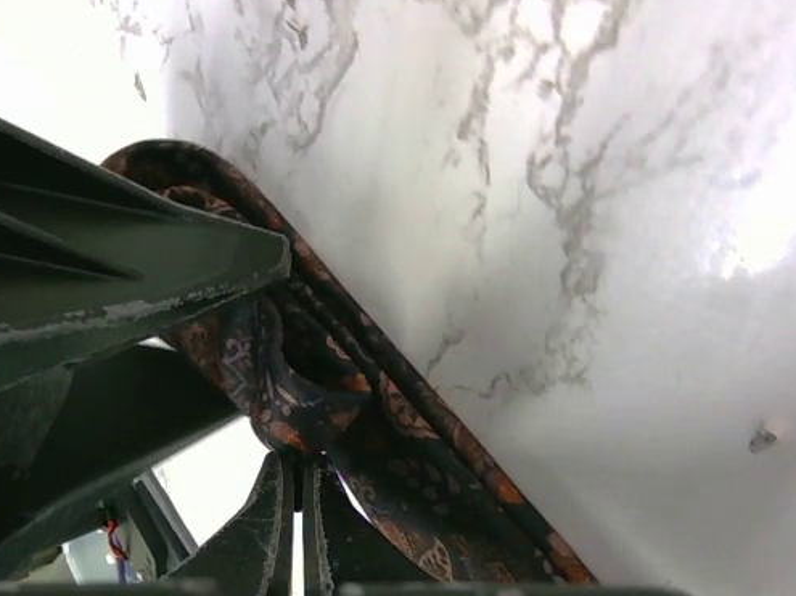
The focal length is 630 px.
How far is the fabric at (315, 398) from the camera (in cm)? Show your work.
Physical size ≈ 3.5 cm
Endpoints: (265, 443), (386, 338)
Size in pixels = sqrt((386 - 265)^2 + (443 - 338)^2) = 160 px
Distance from the camera = focal length * physical size / size in pixels = 630 * 3.5 / 160 = 13.8 cm
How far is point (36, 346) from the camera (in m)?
0.11
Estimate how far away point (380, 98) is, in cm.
12.2
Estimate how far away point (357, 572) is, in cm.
7.8
